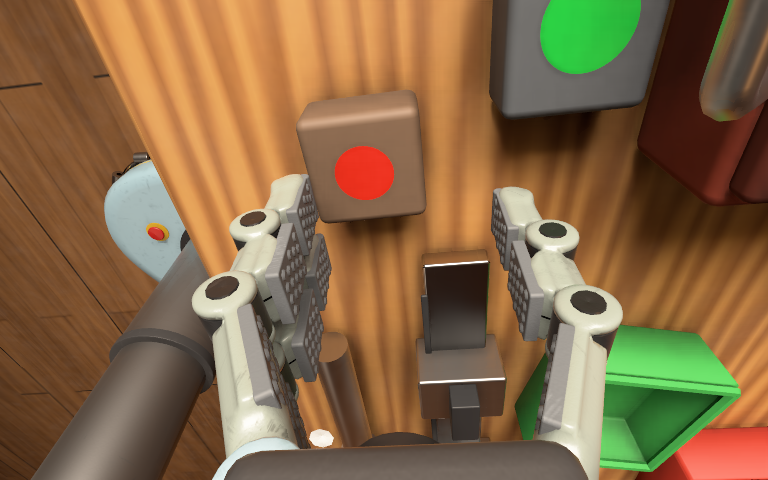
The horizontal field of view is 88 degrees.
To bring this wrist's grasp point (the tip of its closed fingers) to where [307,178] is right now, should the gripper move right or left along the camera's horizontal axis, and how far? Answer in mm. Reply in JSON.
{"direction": "left", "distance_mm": 35}

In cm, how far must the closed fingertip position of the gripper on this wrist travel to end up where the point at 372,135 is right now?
3.8

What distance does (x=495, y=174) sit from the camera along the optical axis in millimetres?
189

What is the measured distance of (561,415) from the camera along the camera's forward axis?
0.241 feet

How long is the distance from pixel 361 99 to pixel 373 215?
48mm

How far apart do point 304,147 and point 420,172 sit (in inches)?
1.85

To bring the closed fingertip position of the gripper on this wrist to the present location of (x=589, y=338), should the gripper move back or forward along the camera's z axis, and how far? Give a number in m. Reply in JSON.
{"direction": "back", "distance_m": 0.057}

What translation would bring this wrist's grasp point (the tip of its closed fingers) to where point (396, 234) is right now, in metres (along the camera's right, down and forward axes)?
(-0.001, 0.002, 0.066)

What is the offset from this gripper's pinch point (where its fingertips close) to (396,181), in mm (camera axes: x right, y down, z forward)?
(-3, -19, 16)

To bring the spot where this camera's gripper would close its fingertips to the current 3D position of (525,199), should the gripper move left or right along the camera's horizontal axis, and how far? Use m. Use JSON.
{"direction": "right", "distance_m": 0.040}

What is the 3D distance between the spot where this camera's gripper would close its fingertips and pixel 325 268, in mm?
35

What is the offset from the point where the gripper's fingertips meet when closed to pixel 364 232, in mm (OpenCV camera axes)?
(-18, 1, 66)

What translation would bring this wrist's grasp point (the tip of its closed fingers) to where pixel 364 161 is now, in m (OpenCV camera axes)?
(-0.016, -0.026, 0.010)

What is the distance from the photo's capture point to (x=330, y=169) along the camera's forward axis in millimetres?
159

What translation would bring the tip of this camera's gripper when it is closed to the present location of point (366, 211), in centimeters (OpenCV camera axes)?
(-1.6, -0.8, 2.5)

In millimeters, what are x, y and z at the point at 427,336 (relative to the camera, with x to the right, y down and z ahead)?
(26, 58, 238)

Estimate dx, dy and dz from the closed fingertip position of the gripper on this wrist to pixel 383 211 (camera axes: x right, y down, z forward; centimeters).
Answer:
(-0.8, -0.8, 2.5)

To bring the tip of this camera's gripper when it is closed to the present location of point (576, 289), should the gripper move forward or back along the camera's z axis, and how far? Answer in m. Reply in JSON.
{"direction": "back", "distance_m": 0.048}

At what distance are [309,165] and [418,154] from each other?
0.044 metres

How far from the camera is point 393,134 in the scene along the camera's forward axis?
0.491ft
